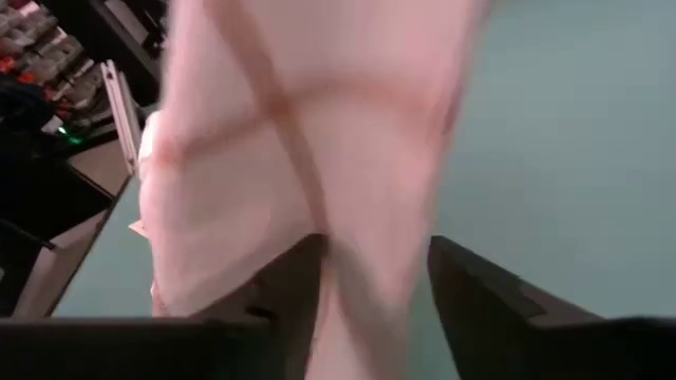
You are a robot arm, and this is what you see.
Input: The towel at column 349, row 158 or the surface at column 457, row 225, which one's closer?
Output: The towel at column 349, row 158.
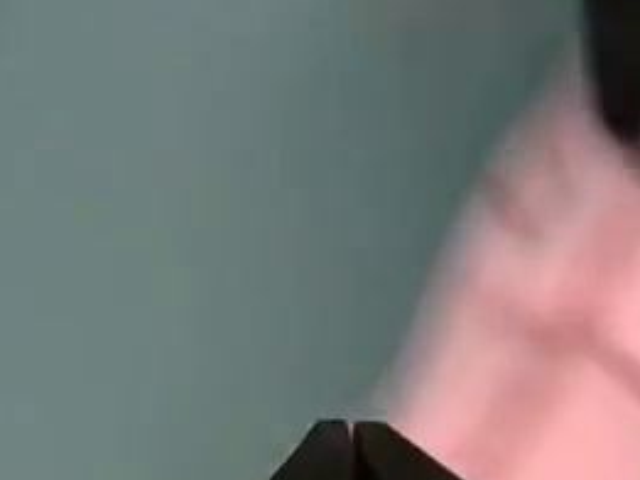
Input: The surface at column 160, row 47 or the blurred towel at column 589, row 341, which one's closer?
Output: The blurred towel at column 589, row 341.
